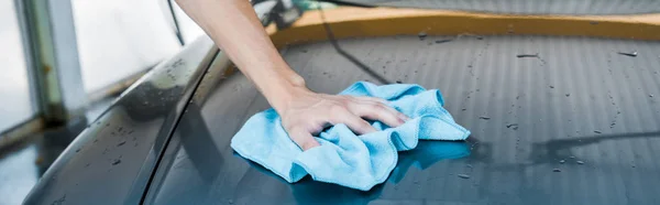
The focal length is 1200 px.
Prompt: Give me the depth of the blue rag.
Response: 1.58 metres

